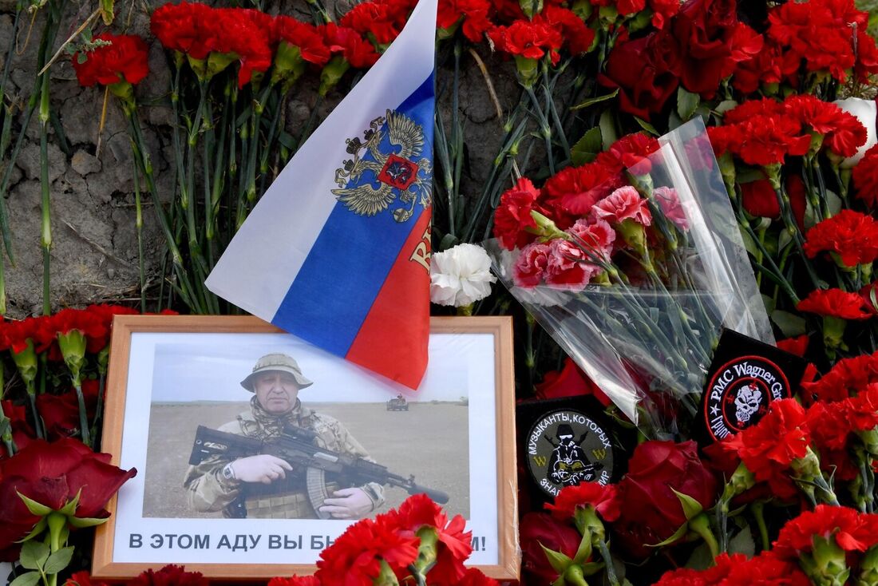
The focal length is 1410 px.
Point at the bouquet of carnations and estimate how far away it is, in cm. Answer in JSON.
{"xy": [634, 270], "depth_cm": 118.0}
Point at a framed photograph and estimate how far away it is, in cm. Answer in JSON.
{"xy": [296, 445], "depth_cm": 114.6}
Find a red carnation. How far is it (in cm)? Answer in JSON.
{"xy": [773, 444], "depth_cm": 100.8}
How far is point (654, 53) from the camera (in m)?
1.26
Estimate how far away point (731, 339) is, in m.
1.13
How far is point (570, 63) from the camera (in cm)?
130.8
